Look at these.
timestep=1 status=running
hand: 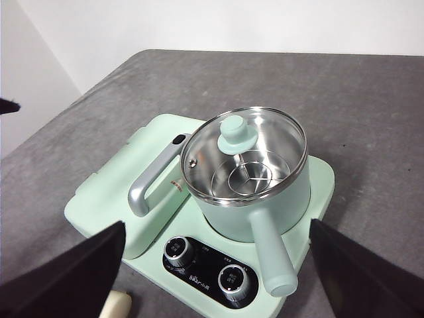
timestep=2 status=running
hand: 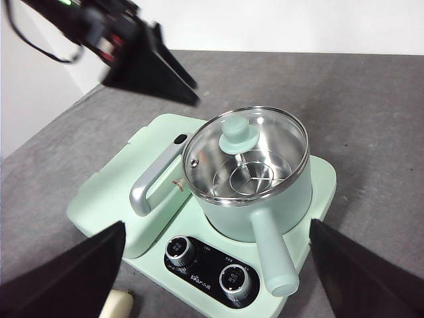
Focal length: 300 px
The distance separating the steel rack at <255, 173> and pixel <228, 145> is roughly 6.2 centimeters.
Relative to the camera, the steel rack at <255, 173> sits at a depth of 38.0 centimeters.
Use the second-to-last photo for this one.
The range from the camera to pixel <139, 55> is 103.7 centimeters.
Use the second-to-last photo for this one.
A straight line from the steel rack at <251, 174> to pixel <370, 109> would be 30.9 centimeters long.
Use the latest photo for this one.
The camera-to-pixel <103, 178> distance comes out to 48.8 centimeters.
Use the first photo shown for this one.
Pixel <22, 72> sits 132.9 centimeters from the camera.
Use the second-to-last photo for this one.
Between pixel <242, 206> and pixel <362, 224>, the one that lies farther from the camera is pixel <362, 224>.
